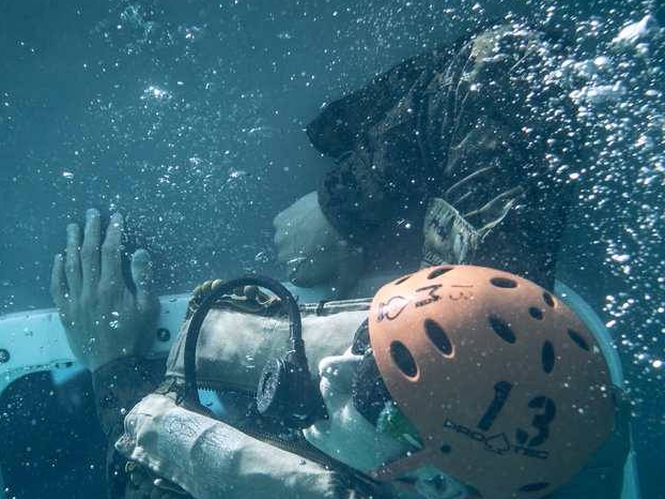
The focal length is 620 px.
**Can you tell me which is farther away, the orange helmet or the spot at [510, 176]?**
the spot at [510, 176]

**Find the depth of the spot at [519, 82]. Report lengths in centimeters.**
83.7 centimetres

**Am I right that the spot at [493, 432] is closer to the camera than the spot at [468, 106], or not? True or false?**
true

